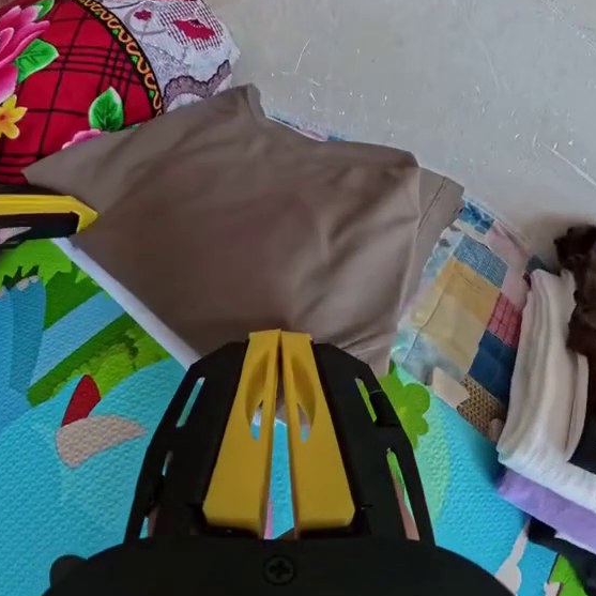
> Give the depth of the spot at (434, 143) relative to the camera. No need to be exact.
Approximately 0.54m.
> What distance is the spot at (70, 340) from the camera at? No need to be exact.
Approximately 0.32m.
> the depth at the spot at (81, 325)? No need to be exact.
Approximately 0.34m.
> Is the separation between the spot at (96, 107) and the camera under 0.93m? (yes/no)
Yes.
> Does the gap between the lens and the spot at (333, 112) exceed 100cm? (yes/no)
No.
